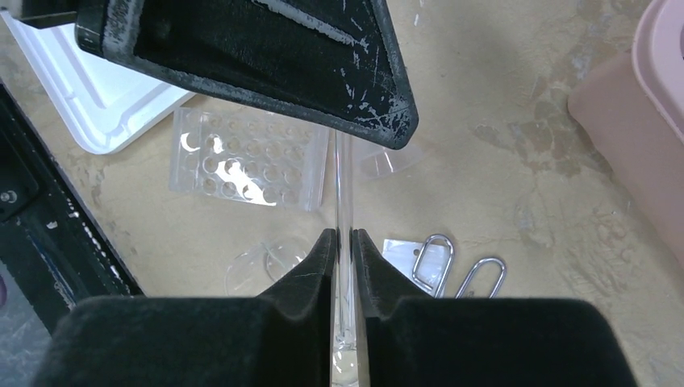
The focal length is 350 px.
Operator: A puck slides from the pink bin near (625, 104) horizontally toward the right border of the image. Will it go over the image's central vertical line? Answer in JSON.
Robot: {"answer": "no"}
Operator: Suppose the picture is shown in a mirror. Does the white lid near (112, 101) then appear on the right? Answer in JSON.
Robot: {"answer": "yes"}
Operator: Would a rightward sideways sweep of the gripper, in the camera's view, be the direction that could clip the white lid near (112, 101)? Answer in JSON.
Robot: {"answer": "no"}
